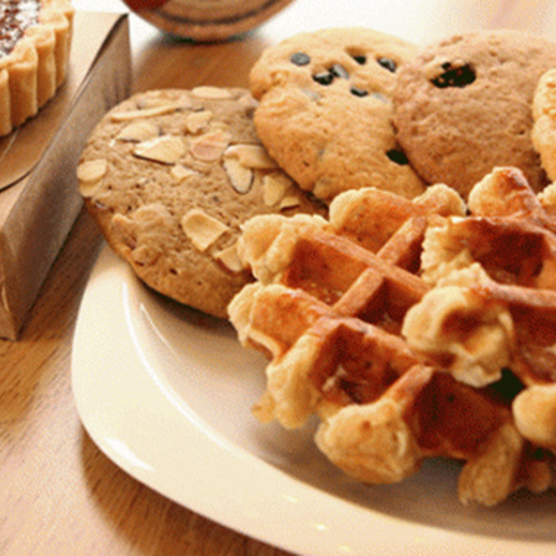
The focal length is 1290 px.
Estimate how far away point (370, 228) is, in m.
0.297
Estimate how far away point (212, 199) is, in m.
0.327
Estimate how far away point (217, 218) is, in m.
0.323
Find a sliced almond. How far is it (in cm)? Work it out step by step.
Pixel: (145, 111)
Endpoints: (111, 119), (179, 106)
Apparent span = √((179 − 111)² + (119 − 106)²) = 69 px
Physical span ≈ 1.8 cm
Depth = focal length × physical span ÷ apparent span = 1290 × 1.8 ÷ 69 = 33.7 cm
